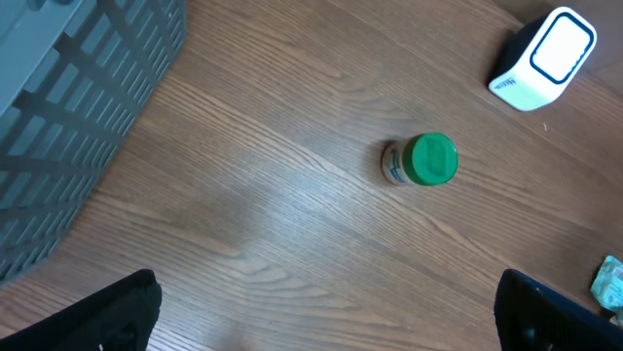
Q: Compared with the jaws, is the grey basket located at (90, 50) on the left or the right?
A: My answer: left.
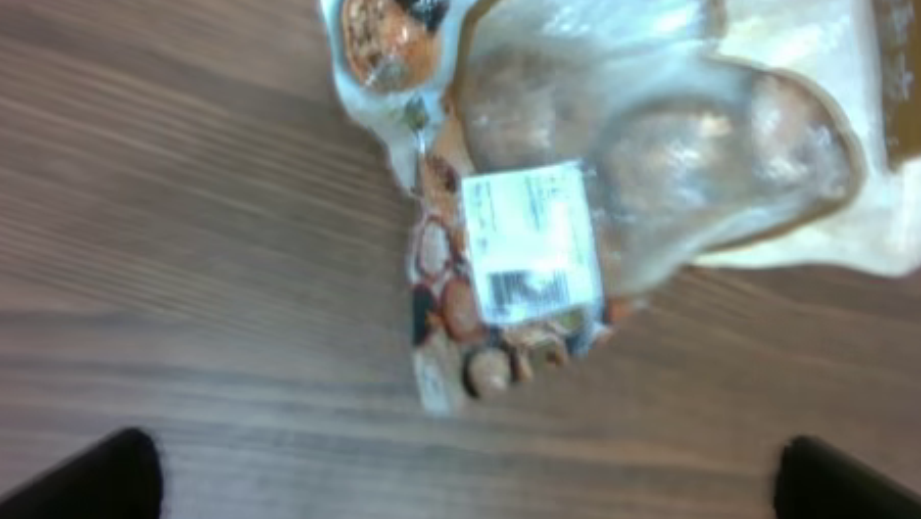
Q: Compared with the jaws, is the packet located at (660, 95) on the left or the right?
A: My answer: right.
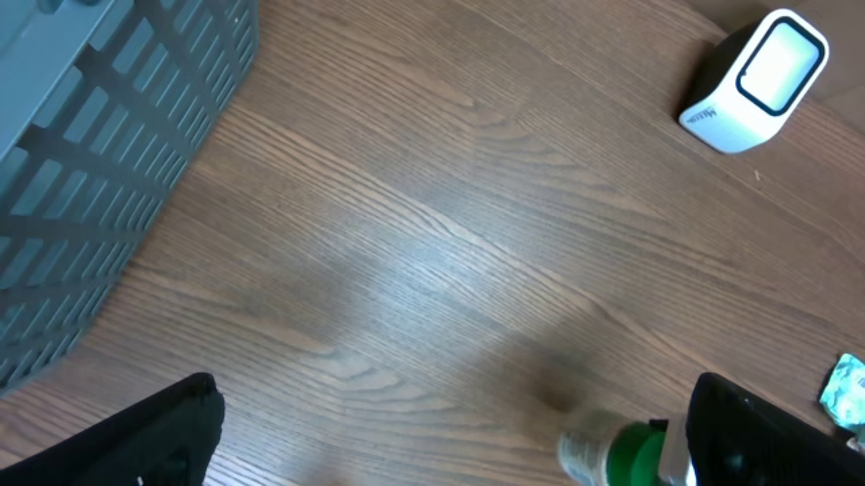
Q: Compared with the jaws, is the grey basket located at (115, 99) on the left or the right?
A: My answer: left.
